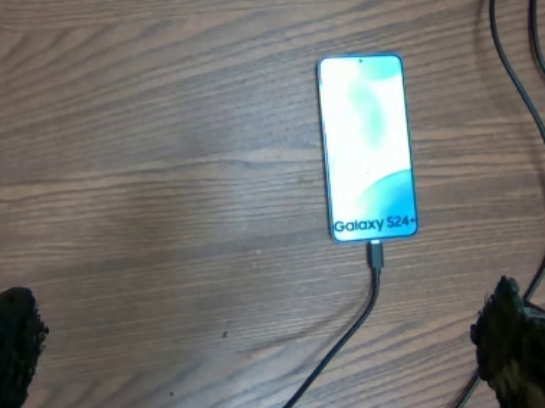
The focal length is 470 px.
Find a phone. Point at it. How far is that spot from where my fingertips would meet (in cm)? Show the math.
Where the fingertips would meet: pixel (264, 315), depth: about 9.5 cm
Phone: pixel (361, 79), depth: about 40.1 cm
Ahead = object depth - fingertip depth = 40.1 - 9.5 = 30.6 cm
Right of the fingertips: about 8.1 cm
Down from the fingertips: about -9.4 cm
Distance = sqrt(ahead^2 + right^2 + down^2) = sqrt(30.6^2 + 8.1^2 + (-9.4)^2) = 33.0 cm
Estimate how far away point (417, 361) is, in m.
0.40
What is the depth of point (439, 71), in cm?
41.9
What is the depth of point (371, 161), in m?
0.40
